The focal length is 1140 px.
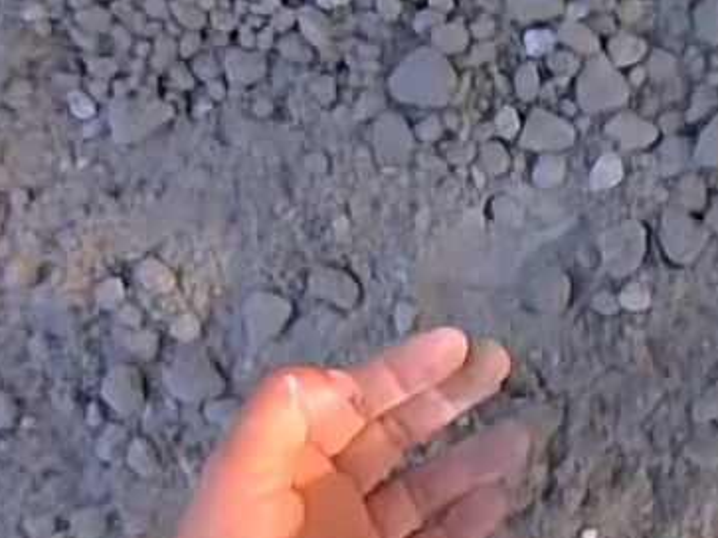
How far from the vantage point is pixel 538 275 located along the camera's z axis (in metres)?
0.487

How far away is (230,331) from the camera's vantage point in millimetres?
499

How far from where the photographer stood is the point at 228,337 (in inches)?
19.63

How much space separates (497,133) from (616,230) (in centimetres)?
6.5

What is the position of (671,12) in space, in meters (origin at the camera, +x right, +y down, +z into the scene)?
(0.135, -0.110, 0.483)

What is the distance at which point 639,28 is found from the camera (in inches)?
19.17

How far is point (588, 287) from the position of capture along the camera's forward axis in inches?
18.95

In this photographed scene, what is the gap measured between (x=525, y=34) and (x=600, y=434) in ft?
0.568

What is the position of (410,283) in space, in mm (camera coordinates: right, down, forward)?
(23, 6, 489)

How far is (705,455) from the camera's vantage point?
46.2cm

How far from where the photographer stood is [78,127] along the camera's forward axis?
0.511 meters

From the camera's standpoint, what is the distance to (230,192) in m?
0.495

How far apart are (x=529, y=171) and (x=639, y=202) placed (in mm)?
50

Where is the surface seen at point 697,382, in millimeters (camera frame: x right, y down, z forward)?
(142, 48, 468)

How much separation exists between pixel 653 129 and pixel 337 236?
143 millimetres

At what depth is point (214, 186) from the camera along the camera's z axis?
0.496 metres
